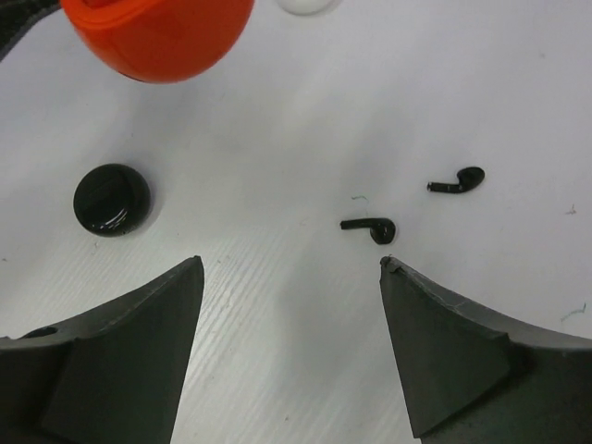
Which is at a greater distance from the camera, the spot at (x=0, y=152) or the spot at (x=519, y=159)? The spot at (x=0, y=152)
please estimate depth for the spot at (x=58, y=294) 0.234m
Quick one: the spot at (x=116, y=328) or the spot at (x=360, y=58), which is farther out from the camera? The spot at (x=360, y=58)
